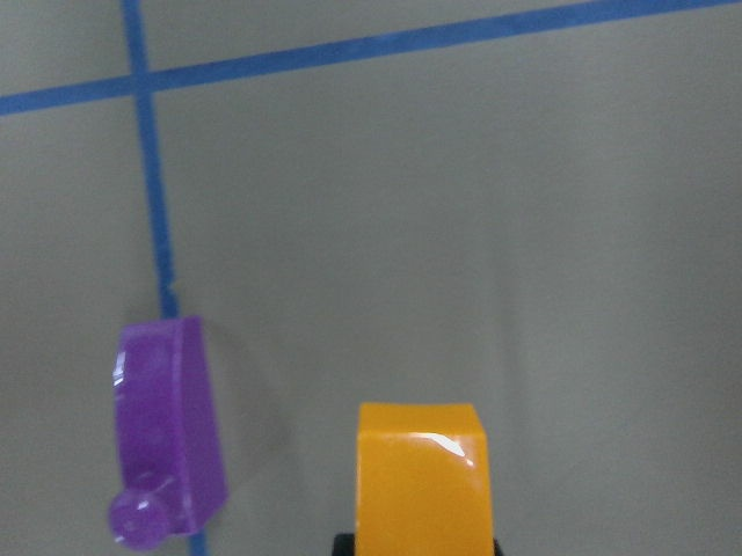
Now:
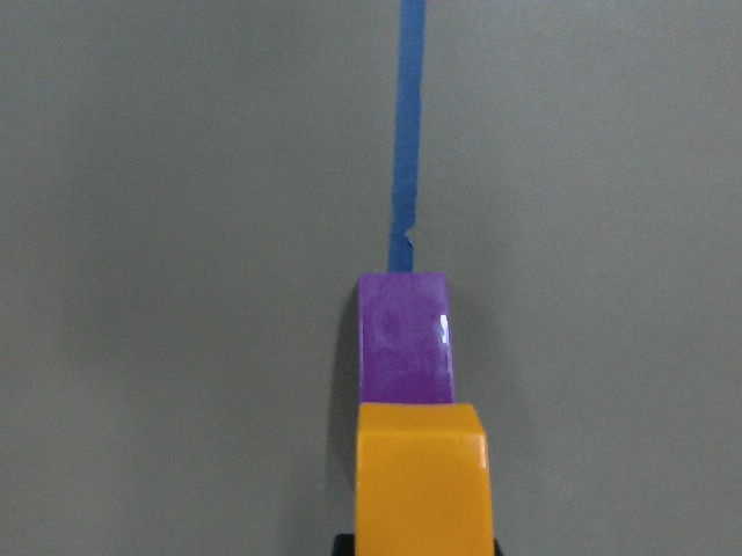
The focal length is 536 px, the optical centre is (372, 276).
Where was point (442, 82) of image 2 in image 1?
[179, 164]
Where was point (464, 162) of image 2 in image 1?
[204, 224]
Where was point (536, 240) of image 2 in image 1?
[267, 278]
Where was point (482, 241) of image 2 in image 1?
[227, 285]
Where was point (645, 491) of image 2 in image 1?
hidden
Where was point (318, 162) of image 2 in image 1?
[97, 241]
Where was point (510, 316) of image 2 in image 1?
[256, 341]
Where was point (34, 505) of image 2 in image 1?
out of view
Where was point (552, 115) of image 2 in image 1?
[266, 175]
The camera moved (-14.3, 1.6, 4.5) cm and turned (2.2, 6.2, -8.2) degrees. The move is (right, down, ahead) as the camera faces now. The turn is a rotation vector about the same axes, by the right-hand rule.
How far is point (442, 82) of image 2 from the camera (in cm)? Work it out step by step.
Same point in image 1: (179, 164)
Lens distortion: small
Corrected for the turn = (179, 164) rotated by (-2.2, -6.2, 8.2) degrees = (130, 149)
Shift in x = 130 − 442 = -312 px
Pixels from centre = 130 − 372 = -242 px
Depth = (focal length × move right − pixels from centre × move ahead) / shift = (536 × (-14.3) − (-242) × 4.5) / (-312) = (-7664.8 − (-1089)) / (-312) = -6575.8 / (-312) = 21.1 cm
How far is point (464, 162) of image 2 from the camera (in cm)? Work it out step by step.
Same point in image 1: (204, 224)
Lens distortion: small
Corrected for the turn = (204, 224) rotated by (-2.2, -6.2, 8.2) degrees = (147, 214)
Shift in x = 147 − 464 = -317 px
Pixels from centre = 147 − 372 = -225 px
Depth = (focal length × move right − pixels from centre × move ahead) / shift = (536 × (-14.3) − (-225) × 4.5) / (-317) = (-7664.8 − (-1012.5)) / (-317) = -6652.3 / (-317) = 21.0 cm
